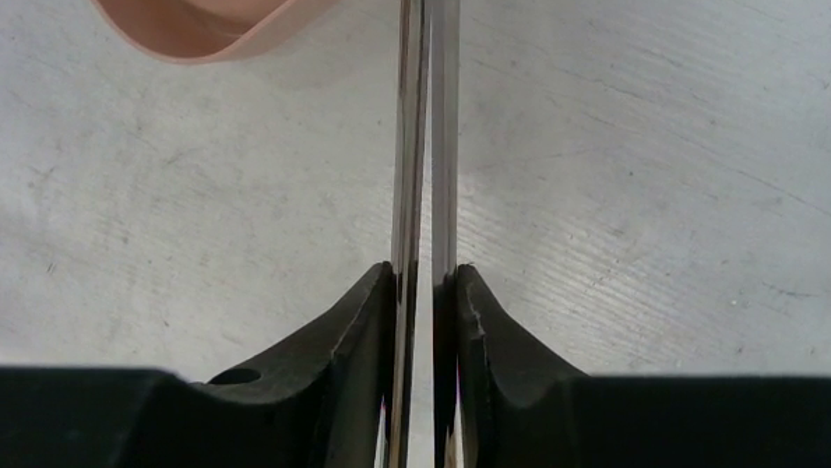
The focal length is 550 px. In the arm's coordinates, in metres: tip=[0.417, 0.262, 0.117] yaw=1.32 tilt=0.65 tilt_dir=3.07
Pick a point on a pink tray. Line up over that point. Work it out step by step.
Pink tray: at (185, 16)
Going straight down, the gripper lands at: (464, 200)
Gap right in the picture ~ -0.117 m
Gap up in the picture ~ 0.078 m
Picture right, in the arm's axes = (cos(yaw), sin(yaw)) = (cos(1.32), sin(1.32)) = (0.248, 0.969)
Picture up, in the arm's axes = (-sin(yaw), cos(yaw)) = (-0.969, 0.248)
Move = gap right * picture right + gap up * picture up = -0.117 * (0.248, 0.969) + 0.078 * (-0.969, 0.248) = (-0.105, -0.094) m
Goal = tip + move = (0.417, 0.262) + (-0.105, -0.094) = (0.312, 0.168) m
Length of the move = sqrt((-0.105)**2 + (-0.094)**2) = 0.141 m
Lined up before the move (within 0.02 m)? 0.141 >= 0.02, so no
